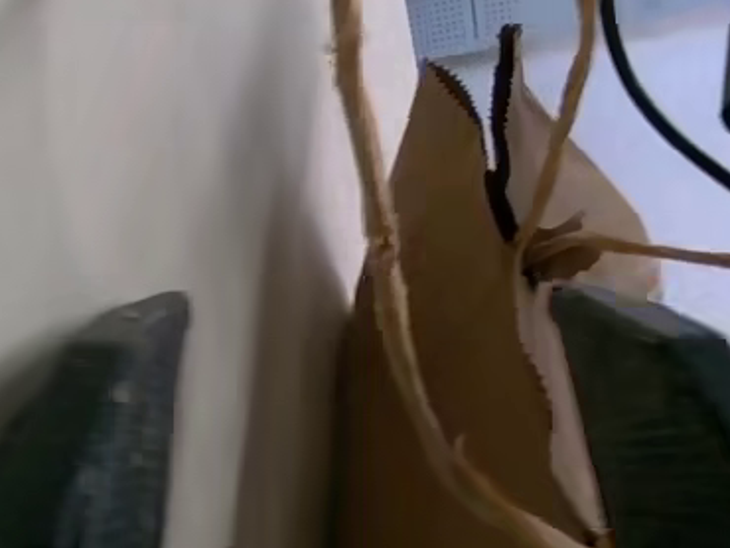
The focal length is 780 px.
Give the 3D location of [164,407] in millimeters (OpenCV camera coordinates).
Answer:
(-21, 14, 82)

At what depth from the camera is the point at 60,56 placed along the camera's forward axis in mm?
93

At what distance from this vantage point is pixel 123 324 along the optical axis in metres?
0.087

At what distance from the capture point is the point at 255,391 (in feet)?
0.488

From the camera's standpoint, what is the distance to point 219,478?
4.91 inches

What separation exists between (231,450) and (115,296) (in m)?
0.041

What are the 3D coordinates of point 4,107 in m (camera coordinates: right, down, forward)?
(-0.040, -0.019, 0.082)

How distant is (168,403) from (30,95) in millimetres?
39

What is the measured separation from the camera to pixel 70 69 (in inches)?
3.75

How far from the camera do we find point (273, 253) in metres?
0.171

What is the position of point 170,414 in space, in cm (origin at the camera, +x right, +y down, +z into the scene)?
(-2.2, 1.6, 8.6)

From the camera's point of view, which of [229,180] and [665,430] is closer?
[665,430]

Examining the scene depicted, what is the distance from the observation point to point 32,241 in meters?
0.085

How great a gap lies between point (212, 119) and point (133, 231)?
0.141ft

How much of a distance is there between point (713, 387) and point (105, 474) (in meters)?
0.056

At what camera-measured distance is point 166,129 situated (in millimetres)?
122

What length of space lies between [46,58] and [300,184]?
113 mm

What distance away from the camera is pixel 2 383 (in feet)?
0.255

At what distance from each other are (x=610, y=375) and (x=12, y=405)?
0.064 m
